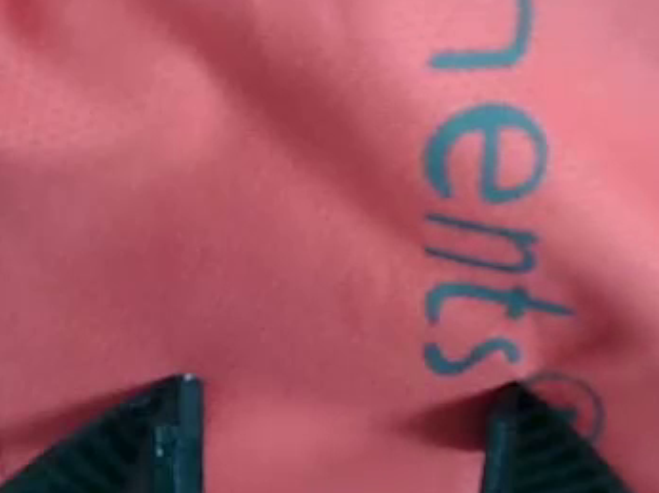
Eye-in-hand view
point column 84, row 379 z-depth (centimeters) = 11.5
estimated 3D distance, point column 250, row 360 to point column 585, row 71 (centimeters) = 5.6
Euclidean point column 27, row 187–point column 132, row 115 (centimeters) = 1.5
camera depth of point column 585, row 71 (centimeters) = 10.8
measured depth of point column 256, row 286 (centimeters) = 11.2
